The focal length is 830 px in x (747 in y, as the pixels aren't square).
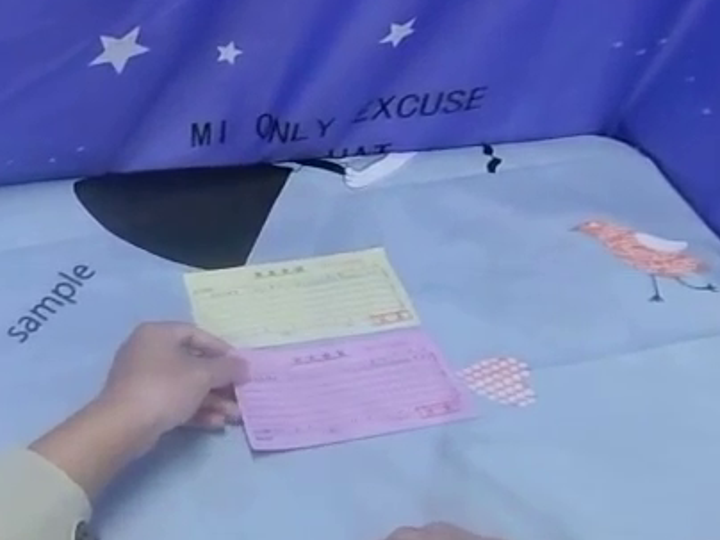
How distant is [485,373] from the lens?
66.6 centimetres

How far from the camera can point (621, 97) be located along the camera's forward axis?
0.852 meters

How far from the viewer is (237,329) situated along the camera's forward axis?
64.6 cm

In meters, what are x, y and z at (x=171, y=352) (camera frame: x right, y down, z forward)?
(-0.116, 0.060, 0.530)

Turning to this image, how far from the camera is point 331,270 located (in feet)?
2.316

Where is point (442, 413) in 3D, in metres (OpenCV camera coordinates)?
(0.054, 0.112, 0.639)

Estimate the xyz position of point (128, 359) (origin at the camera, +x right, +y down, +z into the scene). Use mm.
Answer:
(-141, 64, 517)

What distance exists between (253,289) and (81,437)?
0.242m

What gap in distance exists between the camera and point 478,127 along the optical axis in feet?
2.666

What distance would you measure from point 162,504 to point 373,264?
11.05 inches

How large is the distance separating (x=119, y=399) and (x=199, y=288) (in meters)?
0.192

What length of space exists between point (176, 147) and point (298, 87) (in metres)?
0.116

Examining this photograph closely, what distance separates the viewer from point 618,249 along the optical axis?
759 millimetres

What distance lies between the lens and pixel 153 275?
669 millimetres

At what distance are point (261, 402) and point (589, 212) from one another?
1.117ft

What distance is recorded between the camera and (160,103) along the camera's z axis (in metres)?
0.689

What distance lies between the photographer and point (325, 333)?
0.660 meters

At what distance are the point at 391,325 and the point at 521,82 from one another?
26.5 cm
